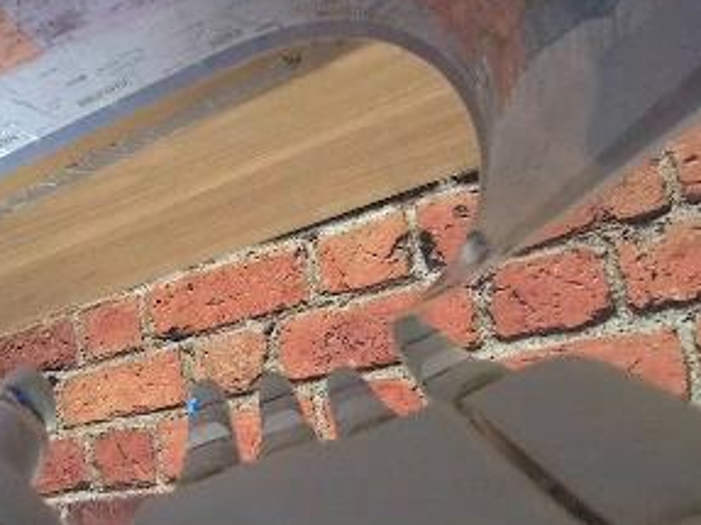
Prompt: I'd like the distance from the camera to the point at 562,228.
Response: 20.2 inches

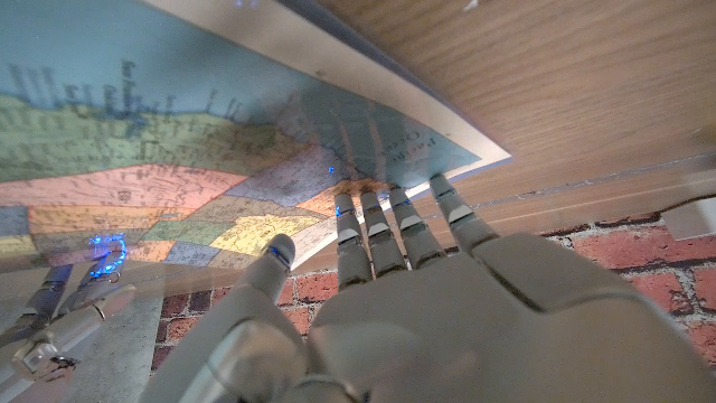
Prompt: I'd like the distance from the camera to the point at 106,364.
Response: 28.2 inches

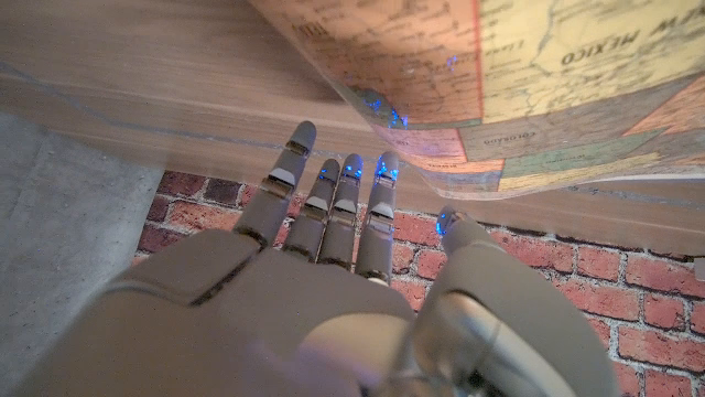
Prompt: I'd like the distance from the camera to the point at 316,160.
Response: 14.2 inches

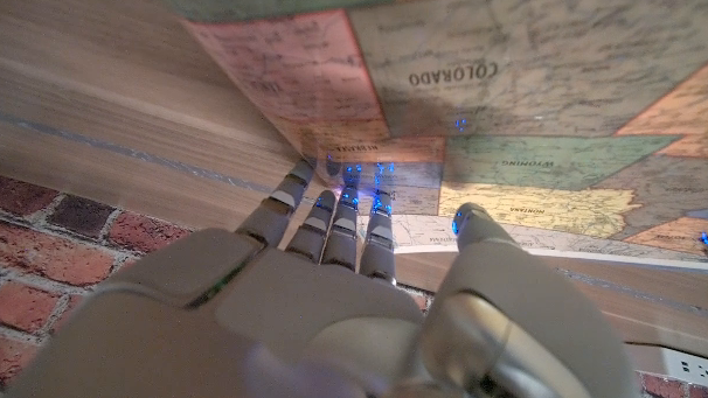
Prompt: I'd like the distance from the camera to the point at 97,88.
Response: 6.5 inches

